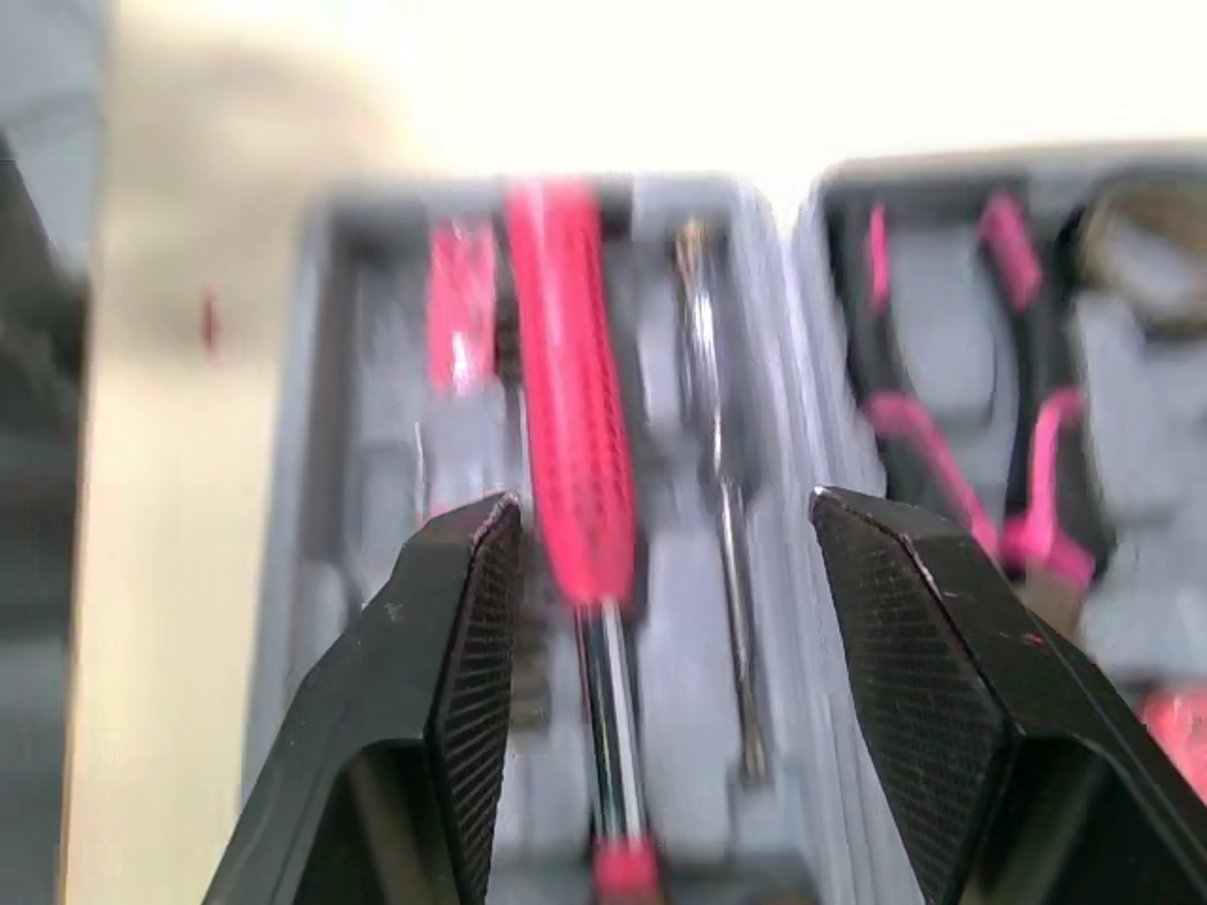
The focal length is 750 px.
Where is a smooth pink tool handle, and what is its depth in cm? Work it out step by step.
Location: (572, 387)
Endpoints: (526, 400), (618, 390)
Size in the image = √((618 - 526)² + (400 - 390)²) = 93 px
Real size ≈ 2.1 cm
Depth = focal length × real size / size in the image = 750 × 2.1 / 93 = 16.9 cm
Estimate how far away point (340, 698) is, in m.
0.062
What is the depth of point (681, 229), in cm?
18.4
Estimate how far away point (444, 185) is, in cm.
18.8
